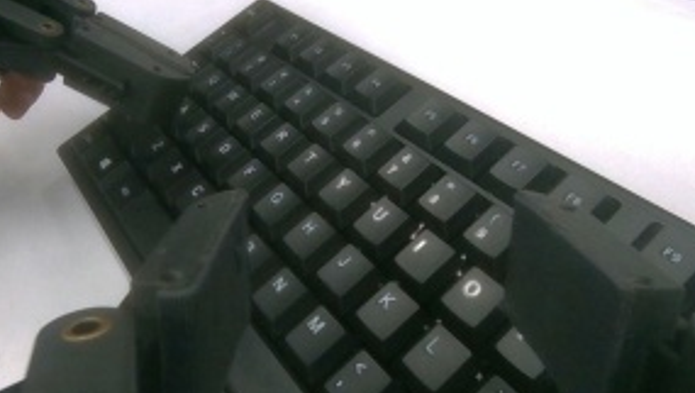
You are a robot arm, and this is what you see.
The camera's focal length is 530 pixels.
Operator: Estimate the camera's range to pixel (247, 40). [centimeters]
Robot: 25.0 cm, roughly.
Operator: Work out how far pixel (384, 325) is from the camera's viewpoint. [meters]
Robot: Its depth is about 0.142 m.
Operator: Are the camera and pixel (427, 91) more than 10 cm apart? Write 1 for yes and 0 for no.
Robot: 1
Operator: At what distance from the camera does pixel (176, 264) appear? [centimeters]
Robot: Depth: 7.4 cm.
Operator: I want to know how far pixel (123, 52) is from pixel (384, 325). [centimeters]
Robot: Approximately 13.0 cm.
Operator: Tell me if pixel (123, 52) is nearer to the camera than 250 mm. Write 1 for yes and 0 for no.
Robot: 1
